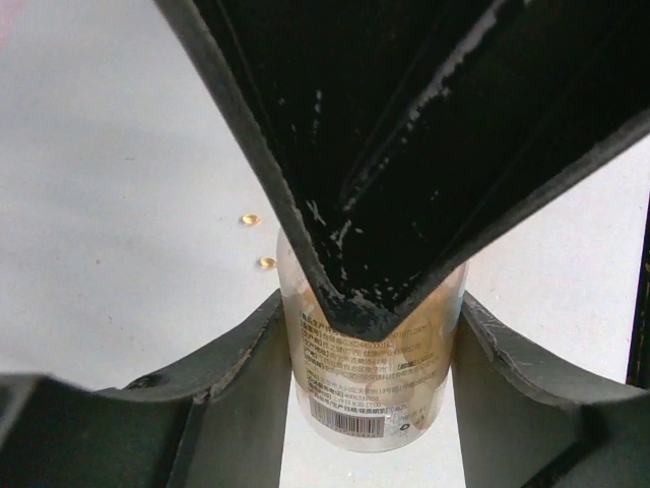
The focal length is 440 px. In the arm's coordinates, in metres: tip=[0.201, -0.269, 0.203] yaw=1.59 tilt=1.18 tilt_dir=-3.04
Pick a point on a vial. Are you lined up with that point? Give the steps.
Vial: at (369, 383)
Spot straight below the gripper: (378, 300)
Offset right in the picture ≈ 0.004 m
Offset up in the picture ≈ -0.027 m
Picture right, in the arm's axes = (cos(yaw), sin(yaw)) = (cos(1.59), sin(1.59)) = (-0.019, 1.000)
Picture up, in the arm's axes = (-sin(yaw), cos(yaw)) = (-1.000, -0.019)
Move = offset right × picture right + offset up × picture up = 0.004 × (-0.019, 1.000) + (-0.027) × (-1.000, -0.019) = (0.027, 0.005) m
New position = tip + move = (0.201, -0.269) + (0.027, 0.005) = (0.228, -0.264) m
Distance to move = √(0.027² + 0.005²) = 0.027 m
Lined up (within 0.02 m)? 0.027 ≥ 0.02, so no
